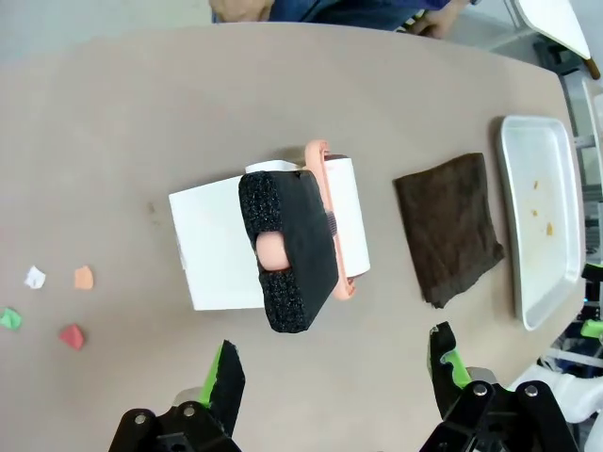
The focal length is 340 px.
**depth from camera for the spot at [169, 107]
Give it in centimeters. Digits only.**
27.2

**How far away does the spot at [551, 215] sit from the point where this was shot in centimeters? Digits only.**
55.5

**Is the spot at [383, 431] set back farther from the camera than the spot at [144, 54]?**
Yes.

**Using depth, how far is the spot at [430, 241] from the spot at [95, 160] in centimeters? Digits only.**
36.3

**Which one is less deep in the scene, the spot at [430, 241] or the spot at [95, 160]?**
spot at [95, 160]

